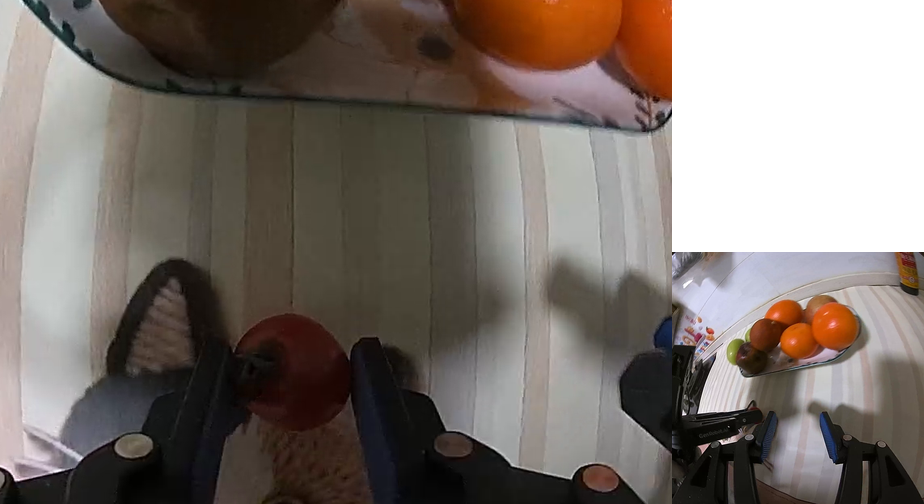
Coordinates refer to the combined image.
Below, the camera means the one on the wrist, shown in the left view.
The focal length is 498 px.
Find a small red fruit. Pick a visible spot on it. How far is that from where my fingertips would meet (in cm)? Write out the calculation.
Where the fingertips would meet: pixel (288, 350), depth ≈ 13.1 cm
Small red fruit: pixel (297, 381), depth ≈ 11.4 cm
Forward = object depth - fingertip depth = 11.4 - 13.1 = -1.7 cm
Right of the fingertips ≈ 0.2 cm
Down from the fingertips ≈ 0.3 cm
Total distance = sqrt(forward^2 + right^2 + down^2) = sqrt((-1.7)^2 + 0.2^2 + 0.3^2) = 1.7 cm
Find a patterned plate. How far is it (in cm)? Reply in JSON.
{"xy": [366, 98], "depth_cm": 13.1}
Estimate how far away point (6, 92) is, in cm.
14.0
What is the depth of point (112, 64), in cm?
11.7
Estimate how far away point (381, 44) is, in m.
0.154
